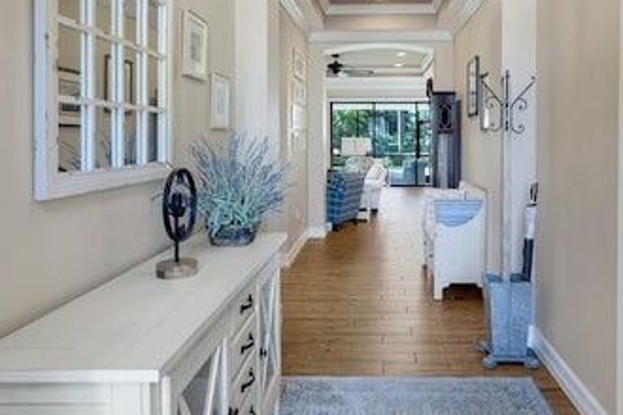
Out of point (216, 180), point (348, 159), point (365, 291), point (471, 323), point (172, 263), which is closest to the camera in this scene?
point (172, 263)

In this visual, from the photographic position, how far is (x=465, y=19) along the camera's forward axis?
19.3ft

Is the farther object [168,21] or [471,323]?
[471,323]

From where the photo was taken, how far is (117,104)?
1.87 m

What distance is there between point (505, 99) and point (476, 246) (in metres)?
1.55

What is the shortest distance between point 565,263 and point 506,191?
0.64 meters

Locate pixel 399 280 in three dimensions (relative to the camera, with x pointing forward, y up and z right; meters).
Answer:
(5.08, -0.66, 0.85)

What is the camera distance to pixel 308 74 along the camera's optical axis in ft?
23.7

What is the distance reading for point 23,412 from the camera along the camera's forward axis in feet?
4.06

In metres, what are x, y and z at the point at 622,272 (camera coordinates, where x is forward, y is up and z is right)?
(2.17, -0.27, 1.31)

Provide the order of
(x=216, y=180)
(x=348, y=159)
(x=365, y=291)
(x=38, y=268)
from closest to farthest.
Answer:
(x=38, y=268), (x=216, y=180), (x=365, y=291), (x=348, y=159)

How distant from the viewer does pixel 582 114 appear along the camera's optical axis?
8.06ft

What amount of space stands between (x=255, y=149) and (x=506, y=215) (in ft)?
5.38

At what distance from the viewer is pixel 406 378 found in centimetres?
303

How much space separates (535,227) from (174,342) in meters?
2.48

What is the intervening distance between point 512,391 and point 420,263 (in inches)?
118

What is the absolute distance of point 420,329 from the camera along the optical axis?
148 inches

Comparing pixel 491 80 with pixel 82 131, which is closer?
pixel 82 131

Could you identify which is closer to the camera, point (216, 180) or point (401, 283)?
point (216, 180)

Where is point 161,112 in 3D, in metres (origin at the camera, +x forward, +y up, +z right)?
(2.22, 0.40, -0.60)

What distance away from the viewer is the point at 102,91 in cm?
179

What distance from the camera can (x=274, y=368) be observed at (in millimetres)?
2544

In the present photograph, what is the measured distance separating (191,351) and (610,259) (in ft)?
5.86
